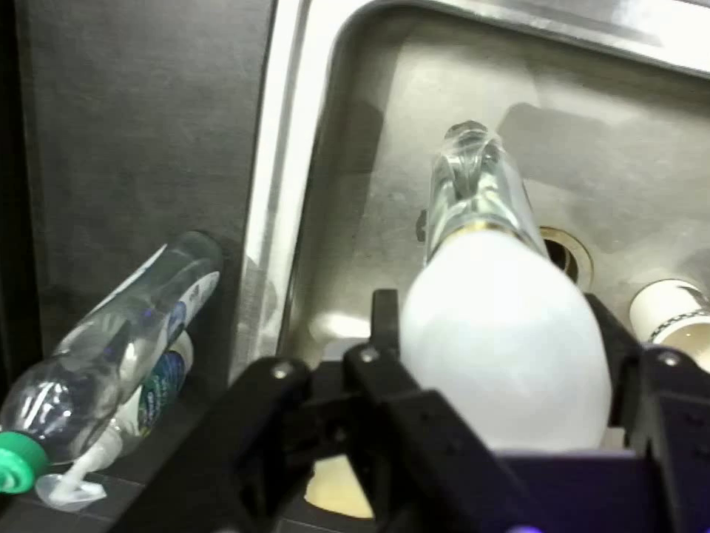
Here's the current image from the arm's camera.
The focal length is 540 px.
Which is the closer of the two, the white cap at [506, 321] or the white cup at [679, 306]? white cap
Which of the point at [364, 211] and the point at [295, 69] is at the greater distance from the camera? point at [364, 211]
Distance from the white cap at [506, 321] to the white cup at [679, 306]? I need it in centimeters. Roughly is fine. 45
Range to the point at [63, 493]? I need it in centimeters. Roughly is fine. 38
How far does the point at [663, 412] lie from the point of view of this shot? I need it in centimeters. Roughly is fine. 9
